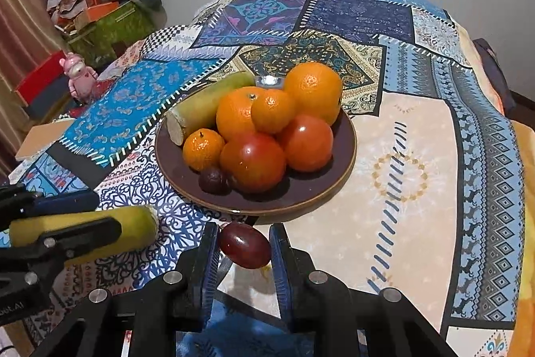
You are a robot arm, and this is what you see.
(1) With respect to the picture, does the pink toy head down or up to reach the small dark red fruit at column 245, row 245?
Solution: down
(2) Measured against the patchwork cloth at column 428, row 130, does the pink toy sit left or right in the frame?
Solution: left
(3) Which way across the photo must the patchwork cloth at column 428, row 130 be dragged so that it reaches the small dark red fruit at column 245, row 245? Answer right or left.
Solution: left
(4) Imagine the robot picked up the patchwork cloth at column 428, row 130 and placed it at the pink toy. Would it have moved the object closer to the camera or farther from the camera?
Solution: farther
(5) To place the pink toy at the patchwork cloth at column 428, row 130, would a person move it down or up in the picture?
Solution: down
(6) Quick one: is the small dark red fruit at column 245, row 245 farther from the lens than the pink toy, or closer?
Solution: closer
